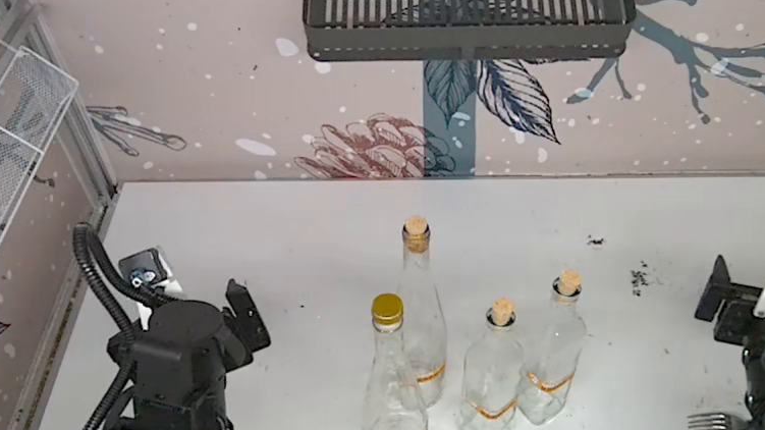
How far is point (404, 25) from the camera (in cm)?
106.8
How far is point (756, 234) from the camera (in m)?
1.168
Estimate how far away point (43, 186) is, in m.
1.117
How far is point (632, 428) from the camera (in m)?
0.949
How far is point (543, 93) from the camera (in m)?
1.161
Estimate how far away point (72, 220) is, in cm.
120.5
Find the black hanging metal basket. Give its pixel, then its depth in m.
(359, 5), 0.952 m
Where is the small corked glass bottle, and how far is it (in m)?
(488, 410), 0.850 m
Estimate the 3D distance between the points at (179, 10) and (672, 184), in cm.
82.3
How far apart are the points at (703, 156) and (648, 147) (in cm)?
10.2
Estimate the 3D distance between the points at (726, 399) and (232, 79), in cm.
83.7
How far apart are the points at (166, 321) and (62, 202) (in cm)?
69.9
